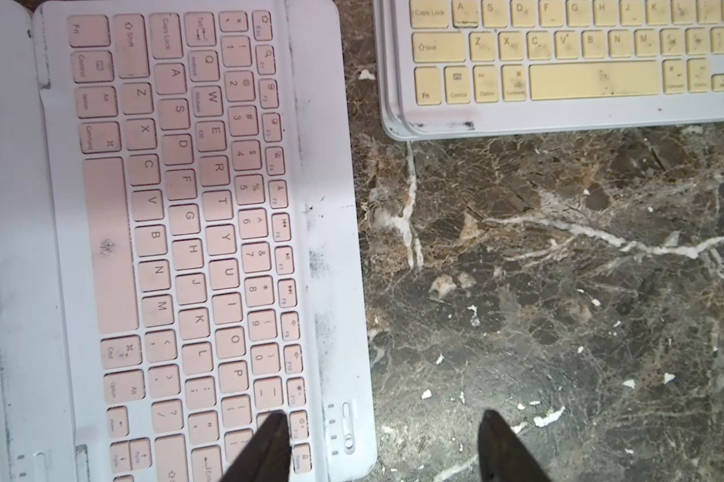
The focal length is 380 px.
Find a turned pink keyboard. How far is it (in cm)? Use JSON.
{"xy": [183, 134], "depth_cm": 19.3}
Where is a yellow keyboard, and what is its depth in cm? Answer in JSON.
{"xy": [540, 3], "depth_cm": 21.2}
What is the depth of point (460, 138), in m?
0.221
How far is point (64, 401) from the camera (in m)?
0.186
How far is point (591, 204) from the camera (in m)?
0.232
